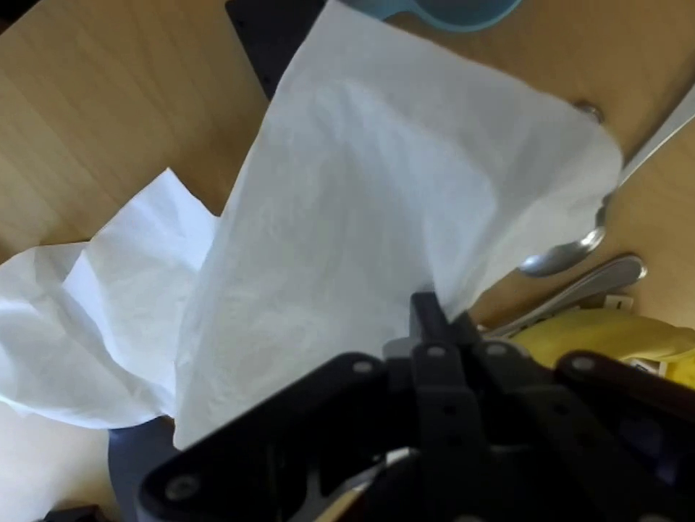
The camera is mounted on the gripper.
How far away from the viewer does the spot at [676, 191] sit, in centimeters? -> 34.9 centimeters.
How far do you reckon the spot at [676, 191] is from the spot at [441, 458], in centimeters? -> 34.0 centimeters.
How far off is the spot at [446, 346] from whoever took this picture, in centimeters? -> 13.0 centimeters.
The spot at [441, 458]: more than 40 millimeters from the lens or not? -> Yes.
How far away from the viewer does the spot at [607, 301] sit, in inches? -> 15.0 inches.
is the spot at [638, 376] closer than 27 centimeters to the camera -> Yes.
